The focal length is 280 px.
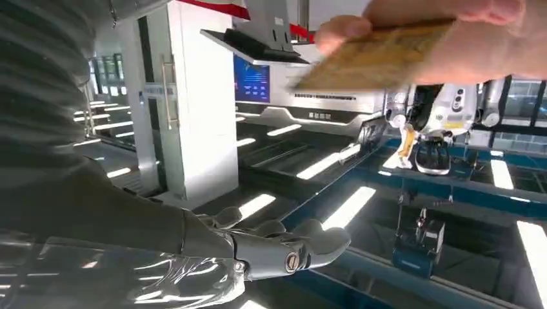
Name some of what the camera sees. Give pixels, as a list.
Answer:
- card (374, 61)

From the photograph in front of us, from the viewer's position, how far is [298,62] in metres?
1.334
